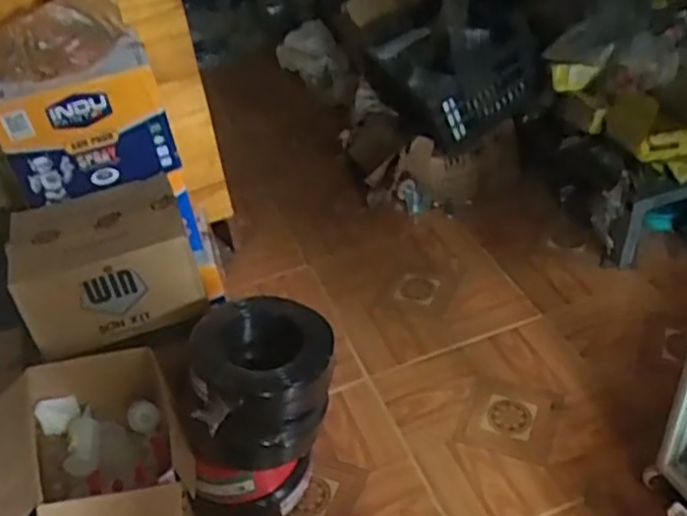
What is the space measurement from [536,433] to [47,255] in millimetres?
909

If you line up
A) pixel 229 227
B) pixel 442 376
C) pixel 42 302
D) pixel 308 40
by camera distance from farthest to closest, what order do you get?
pixel 308 40
pixel 229 227
pixel 442 376
pixel 42 302

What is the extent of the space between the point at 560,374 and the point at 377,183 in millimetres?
697

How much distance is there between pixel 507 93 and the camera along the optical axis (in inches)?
69.13

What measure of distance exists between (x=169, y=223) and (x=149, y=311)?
160 mm

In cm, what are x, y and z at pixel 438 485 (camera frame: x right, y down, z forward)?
(16.6, 39.5, 122.6)

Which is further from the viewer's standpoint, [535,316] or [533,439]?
[535,316]

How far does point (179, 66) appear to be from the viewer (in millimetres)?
1472

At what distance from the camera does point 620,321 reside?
147.0 cm

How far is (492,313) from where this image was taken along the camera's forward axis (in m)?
1.553

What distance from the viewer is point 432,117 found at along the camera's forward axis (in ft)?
5.678

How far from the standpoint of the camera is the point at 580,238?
1.641 m

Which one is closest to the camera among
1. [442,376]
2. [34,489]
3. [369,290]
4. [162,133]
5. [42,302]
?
[34,489]

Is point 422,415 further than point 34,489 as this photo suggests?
Yes

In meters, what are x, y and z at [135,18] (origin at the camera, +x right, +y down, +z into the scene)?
(-0.427, -0.491, 1.440)

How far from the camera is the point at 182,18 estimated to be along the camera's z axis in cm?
137.9

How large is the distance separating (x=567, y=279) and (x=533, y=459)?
1.509 ft

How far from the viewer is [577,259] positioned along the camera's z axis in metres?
1.608

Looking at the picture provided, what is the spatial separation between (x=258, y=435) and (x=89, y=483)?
258 millimetres

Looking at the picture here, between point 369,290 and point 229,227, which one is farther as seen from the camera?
point 229,227

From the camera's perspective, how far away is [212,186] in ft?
5.460

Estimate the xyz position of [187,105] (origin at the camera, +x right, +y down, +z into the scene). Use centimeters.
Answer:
(-34.3, -33.4, 154.2)

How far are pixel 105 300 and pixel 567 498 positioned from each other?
2.771ft
